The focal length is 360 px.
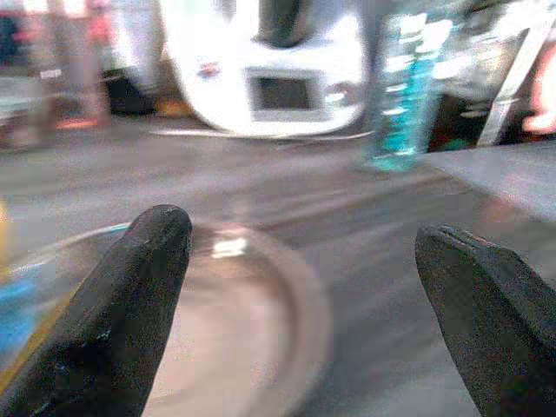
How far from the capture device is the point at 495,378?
0.068 m

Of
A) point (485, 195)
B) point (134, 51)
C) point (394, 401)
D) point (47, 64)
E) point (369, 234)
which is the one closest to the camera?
point (394, 401)

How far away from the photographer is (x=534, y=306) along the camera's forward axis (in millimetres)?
63

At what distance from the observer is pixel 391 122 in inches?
15.96

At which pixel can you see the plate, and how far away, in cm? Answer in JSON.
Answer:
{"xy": [234, 321], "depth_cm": 18.4}

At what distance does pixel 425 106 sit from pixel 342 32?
0.743 feet

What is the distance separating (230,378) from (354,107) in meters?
0.447

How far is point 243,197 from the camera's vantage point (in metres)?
0.329

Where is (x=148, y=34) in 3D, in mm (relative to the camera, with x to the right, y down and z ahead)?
(-221, -286, 580)

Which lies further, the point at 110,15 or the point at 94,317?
the point at 110,15

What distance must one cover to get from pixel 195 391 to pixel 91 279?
0.106 meters

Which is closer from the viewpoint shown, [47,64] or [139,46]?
[47,64]

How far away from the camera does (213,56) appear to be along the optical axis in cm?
46.4

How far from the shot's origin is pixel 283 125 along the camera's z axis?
479 mm

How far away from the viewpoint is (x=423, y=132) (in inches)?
16.19

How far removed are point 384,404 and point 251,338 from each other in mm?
68

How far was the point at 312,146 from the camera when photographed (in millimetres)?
469

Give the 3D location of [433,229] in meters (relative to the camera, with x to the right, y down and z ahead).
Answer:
(0.042, 0.007, 0.096)
